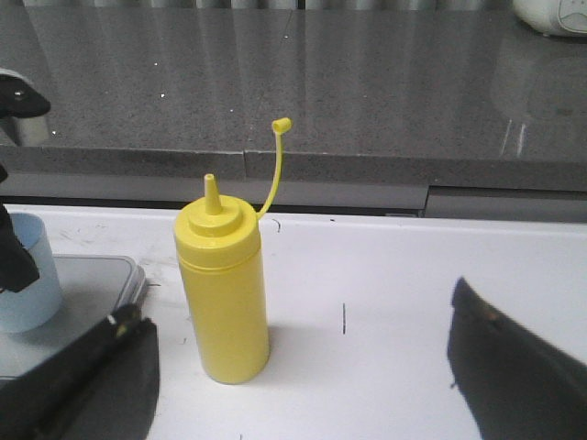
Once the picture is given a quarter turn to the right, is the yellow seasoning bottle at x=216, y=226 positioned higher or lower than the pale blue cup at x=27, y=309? Lower
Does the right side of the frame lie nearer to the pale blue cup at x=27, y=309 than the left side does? No
